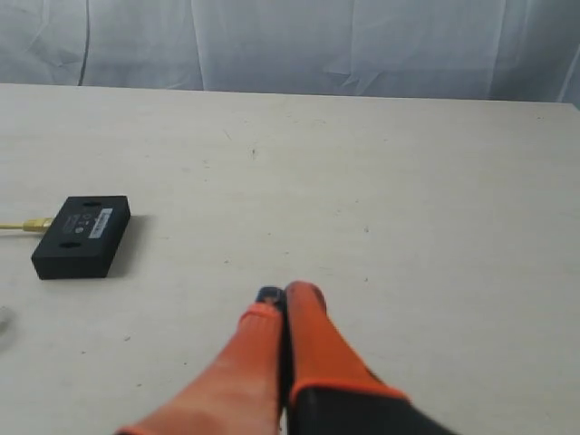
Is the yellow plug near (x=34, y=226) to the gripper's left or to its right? Left, I think.
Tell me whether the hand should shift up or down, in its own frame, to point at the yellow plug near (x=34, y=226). The gripper should go down.
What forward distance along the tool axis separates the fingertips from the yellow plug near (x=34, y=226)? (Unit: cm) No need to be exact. Approx. 26cm.
